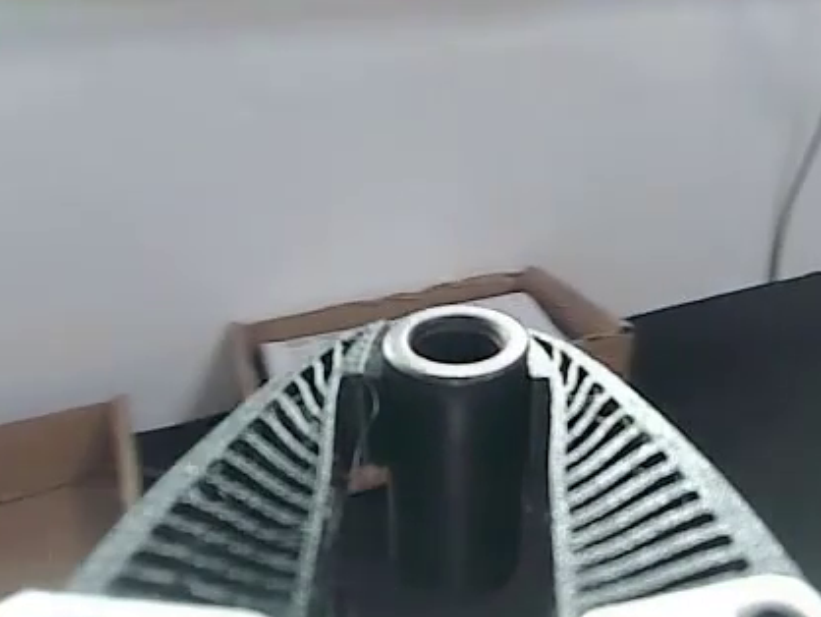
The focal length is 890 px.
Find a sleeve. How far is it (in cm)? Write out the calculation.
Position in the image: (456, 470)
Endpoints: (441, 589), (452, 307)
Apparent size = sqrt((452 - 441)^2 + (589 - 307)^2) = 282 px
Physical size: about 4.0 cm
Depth = focal length * physical size / apparent size = 890 * 4.0 / 282 = 12.6 cm
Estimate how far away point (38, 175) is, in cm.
42.1
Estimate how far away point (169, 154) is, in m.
0.44
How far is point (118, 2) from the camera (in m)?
0.42
